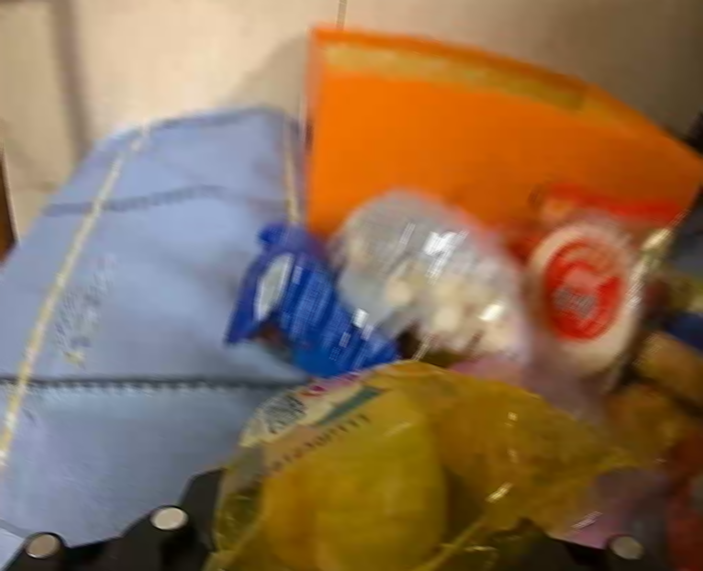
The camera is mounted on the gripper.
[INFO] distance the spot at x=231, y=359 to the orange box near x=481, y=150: 19 centimetres
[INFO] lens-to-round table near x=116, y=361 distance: 20 centimetres
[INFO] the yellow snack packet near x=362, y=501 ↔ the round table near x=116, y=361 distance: 17 centimetres
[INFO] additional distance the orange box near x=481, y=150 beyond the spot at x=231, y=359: 5 centimetres
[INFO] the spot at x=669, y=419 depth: 16 centimetres
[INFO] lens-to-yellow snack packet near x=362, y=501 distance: 7 centimetres
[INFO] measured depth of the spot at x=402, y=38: 39 centimetres
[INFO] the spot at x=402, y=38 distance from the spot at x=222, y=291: 32 centimetres
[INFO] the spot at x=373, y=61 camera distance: 40 centimetres
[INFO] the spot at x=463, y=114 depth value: 24 centimetres
